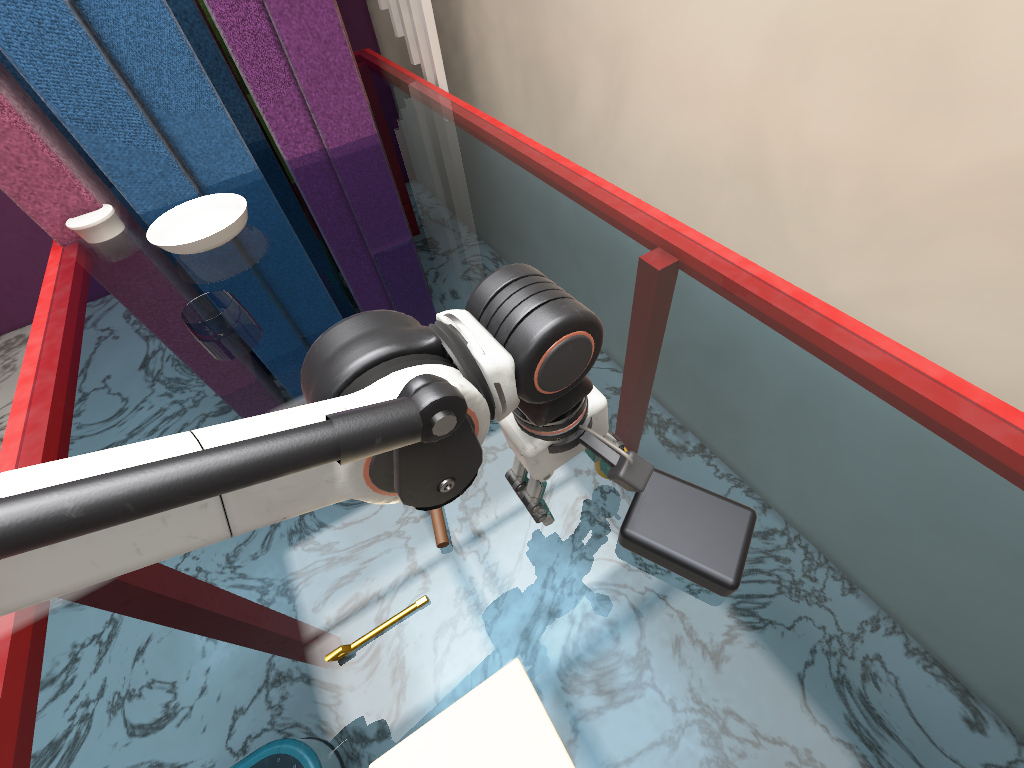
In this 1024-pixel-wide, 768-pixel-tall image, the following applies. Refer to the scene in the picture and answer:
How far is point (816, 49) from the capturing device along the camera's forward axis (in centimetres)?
76.4

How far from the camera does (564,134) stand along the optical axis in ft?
4.886

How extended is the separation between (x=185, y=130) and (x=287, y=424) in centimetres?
150.4

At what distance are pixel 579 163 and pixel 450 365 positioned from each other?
147.8 centimetres

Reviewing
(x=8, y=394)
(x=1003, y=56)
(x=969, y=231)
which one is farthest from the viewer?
(x=8, y=394)

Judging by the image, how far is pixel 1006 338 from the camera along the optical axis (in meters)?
0.723

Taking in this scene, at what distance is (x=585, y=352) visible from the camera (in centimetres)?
27.0

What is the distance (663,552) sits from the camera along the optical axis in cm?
47.0

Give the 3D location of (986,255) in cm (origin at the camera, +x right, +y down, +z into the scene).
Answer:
(76.6, -20.7, 69.7)

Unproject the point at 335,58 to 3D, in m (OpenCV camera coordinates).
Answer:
(-0.515, -0.950, 1.260)

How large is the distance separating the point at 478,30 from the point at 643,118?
36.62 inches

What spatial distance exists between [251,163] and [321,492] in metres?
1.525

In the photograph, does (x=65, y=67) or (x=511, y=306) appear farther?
(x=65, y=67)

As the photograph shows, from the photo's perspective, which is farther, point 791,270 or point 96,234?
point 96,234

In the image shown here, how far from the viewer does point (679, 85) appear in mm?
1026

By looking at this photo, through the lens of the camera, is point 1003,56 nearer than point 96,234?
Yes

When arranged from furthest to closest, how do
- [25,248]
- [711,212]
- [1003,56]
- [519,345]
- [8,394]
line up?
1. [25,248]
2. [8,394]
3. [711,212]
4. [1003,56]
5. [519,345]

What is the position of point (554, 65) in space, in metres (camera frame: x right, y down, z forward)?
(0.135, -1.011, 1.370)

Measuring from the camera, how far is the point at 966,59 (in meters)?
0.618

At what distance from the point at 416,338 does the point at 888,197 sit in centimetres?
95.2

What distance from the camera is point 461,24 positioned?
173.0 centimetres

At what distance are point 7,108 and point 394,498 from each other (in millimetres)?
1482

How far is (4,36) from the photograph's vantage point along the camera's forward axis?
940mm
